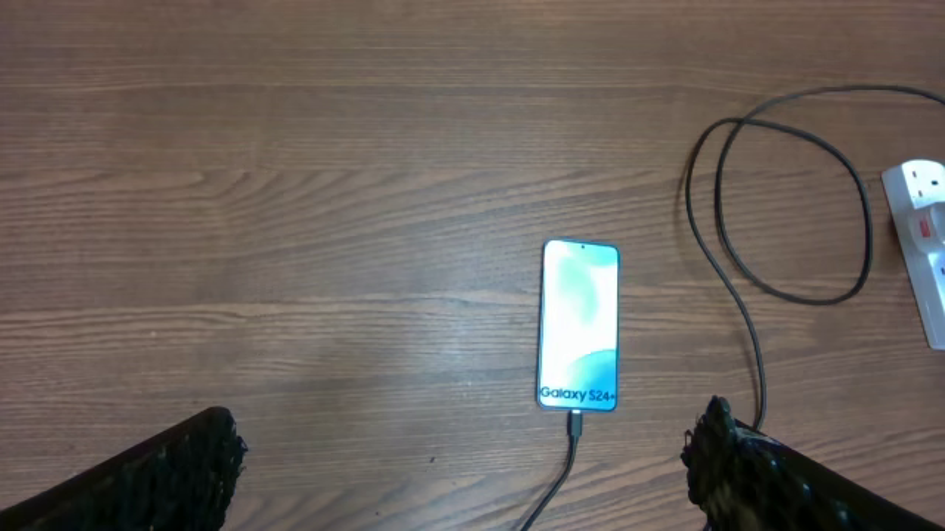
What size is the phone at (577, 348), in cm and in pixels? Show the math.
Actual span ≈ 15.6 cm
Edge pixels: (577, 409), (579, 242)
Apparent span = √((579 - 577)² + (409 - 242)²) = 167 px
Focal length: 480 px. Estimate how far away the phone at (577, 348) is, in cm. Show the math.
Distance = focal length × actual span / apparent span = 480 × 15.6 / 167 = 44.8 cm
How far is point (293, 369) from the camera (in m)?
0.414
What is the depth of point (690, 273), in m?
0.488
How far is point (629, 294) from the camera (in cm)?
47.3
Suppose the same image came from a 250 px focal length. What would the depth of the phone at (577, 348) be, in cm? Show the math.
Distance = focal length × actual span / apparent span = 250 × 15.6 / 167 = 23.4 cm
